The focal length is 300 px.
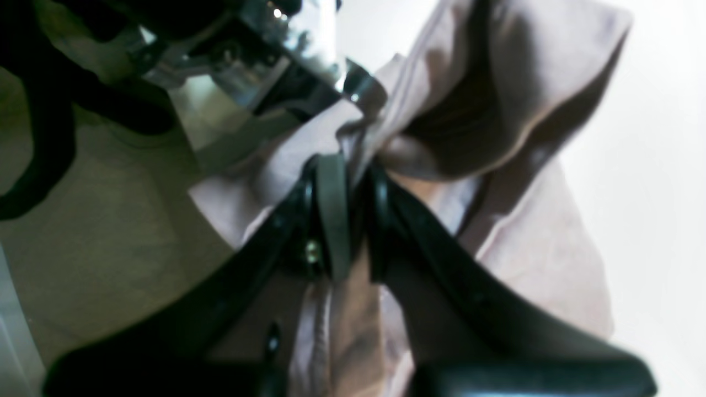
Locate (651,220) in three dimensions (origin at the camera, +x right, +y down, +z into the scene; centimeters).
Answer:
(19.9, 1.5, 20.0)

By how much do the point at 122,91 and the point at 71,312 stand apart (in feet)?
2.37

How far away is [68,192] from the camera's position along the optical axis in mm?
951

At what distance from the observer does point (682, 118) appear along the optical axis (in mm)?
200

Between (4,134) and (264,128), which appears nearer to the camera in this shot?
(264,128)

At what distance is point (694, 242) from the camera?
200mm

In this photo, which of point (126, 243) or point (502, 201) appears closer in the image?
point (502, 201)

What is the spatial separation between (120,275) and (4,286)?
15.18 inches

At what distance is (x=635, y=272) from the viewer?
0.20 metres

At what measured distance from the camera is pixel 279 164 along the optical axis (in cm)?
17.0

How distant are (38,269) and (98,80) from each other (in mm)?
628

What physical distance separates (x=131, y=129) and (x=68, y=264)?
0.47 meters

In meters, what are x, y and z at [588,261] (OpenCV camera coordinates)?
(0.151, 0.040, 0.193)

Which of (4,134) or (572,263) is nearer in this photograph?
(572,263)

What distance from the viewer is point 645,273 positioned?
20.0 cm

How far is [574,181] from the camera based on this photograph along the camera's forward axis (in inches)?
7.92

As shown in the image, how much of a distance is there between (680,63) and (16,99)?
1540mm

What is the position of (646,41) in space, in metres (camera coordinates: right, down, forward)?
(0.198, -0.107, 0.201)

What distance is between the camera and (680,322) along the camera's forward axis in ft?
0.66

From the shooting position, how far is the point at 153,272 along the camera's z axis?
0.93m

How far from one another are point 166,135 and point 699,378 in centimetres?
116.5
